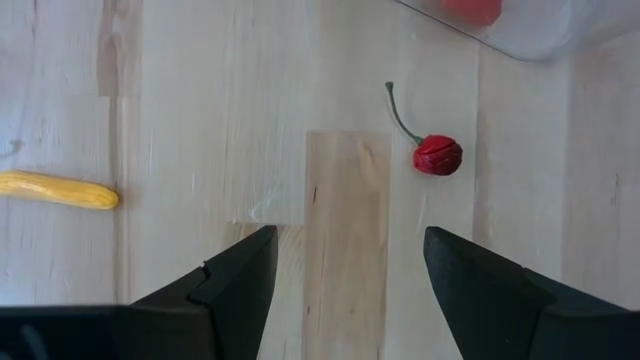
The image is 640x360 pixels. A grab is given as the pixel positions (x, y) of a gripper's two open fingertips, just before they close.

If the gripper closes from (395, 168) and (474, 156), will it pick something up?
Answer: Yes

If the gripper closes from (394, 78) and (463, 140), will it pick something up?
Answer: No

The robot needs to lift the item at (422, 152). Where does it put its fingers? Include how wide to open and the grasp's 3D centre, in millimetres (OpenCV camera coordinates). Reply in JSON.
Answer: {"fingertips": [[426, 115], [441, 196]], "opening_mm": 42, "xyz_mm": [56, -14, 163]}

